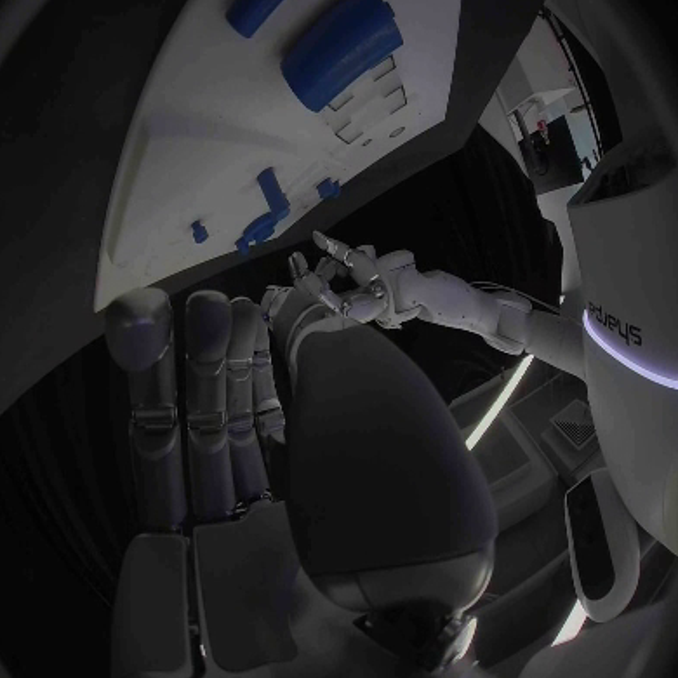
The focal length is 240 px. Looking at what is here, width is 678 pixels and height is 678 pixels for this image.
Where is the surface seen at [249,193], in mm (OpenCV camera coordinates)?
(-82, -112, 196)

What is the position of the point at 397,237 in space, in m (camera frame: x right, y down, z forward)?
(0.292, -0.402, 1.109)

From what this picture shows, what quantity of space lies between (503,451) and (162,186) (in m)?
2.717

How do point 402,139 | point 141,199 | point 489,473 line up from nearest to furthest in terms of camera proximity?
point 141,199, point 402,139, point 489,473

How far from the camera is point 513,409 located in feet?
6.972

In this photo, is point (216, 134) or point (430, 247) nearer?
point (216, 134)

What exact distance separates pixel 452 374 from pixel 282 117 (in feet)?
4.795

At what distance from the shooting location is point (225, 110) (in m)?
0.103

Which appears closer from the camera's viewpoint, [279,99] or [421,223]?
[279,99]

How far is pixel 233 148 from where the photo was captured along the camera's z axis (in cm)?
12.5

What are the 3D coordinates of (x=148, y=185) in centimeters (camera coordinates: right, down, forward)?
(-10.5, -7.4, 9.5)

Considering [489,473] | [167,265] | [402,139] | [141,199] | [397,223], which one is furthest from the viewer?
[489,473]

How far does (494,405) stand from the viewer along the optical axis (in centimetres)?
164.4

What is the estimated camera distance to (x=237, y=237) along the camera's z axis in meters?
0.318

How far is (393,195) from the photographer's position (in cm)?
108.0

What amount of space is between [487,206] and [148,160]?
160.1cm

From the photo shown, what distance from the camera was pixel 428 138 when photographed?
0.378m

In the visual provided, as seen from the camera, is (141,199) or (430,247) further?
(430,247)

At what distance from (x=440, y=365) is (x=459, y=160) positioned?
98.5 cm

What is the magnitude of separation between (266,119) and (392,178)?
540mm

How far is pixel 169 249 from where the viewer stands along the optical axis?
0.176 meters

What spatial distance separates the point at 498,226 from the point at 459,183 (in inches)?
12.58

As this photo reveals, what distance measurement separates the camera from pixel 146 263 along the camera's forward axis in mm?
182
